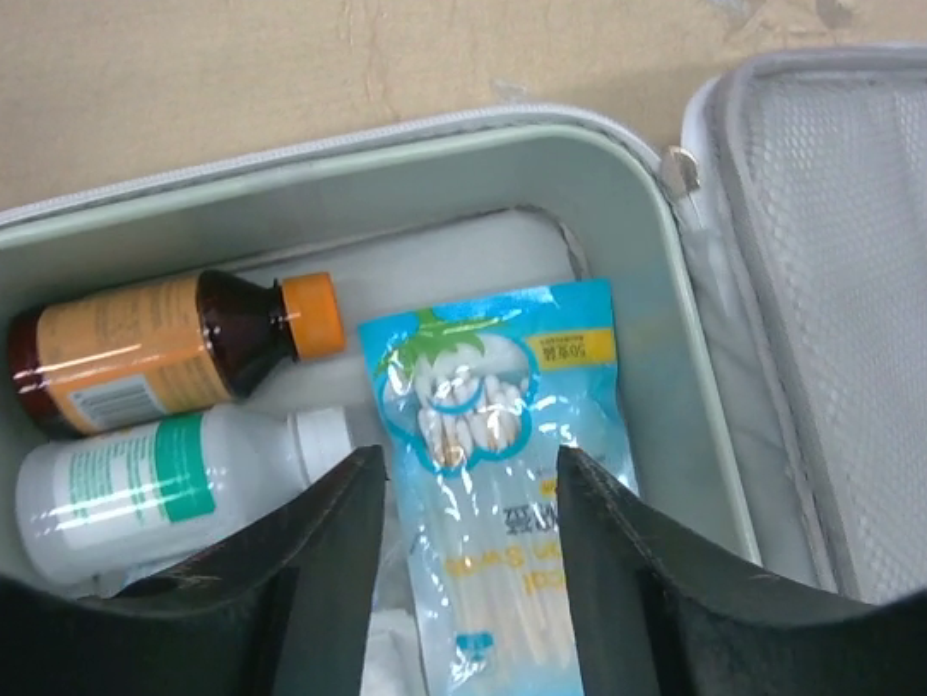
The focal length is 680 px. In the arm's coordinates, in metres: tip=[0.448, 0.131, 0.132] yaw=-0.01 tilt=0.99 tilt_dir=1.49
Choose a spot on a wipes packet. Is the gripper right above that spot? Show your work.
Wipes packet: pixel (488, 383)
Spot straight below the gripper: (441, 460)
Error right in the image ≈ 0.017 m
Error up in the image ≈ 0.028 m
Image right, in the arm's axes = (cos(yaw), sin(yaw)) = (cos(-0.01), sin(-0.01)) = (1.000, -0.010)
Image up, in the arm's axes = (-sin(yaw), cos(yaw)) = (0.010, 1.000)
Move = error right · image right + error up · image up = 0.017 · (1.000, -0.010) + 0.028 · (0.010, 1.000) = (0.017, 0.028) m
New position = tip + move = (0.448, 0.131) + (0.017, 0.028) = (0.465, 0.159) m
Length of the move = √(0.017² + 0.028²) = 0.033 m
Lined up (within 0.02 m)? 0.033 ≥ 0.02, so no
